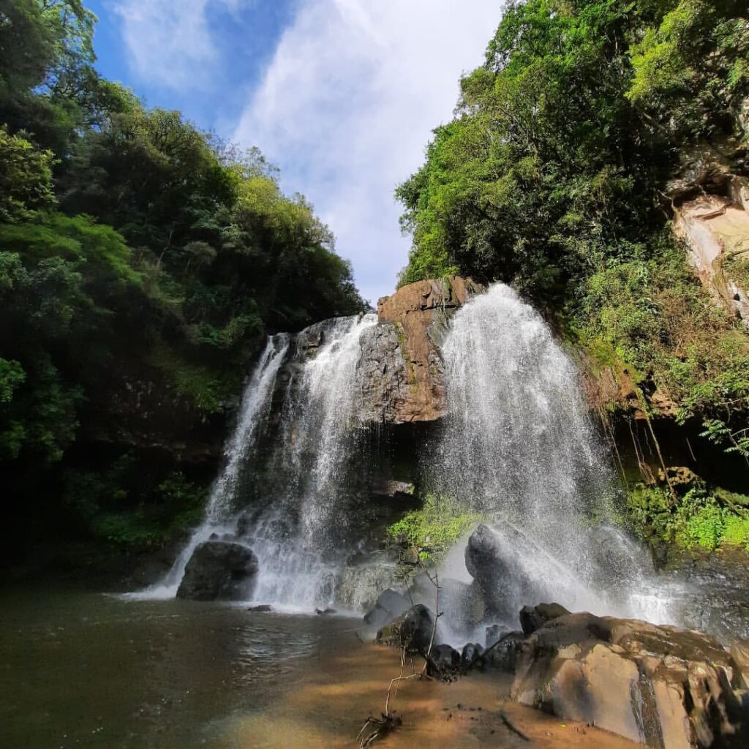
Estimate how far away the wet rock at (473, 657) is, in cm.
563.3
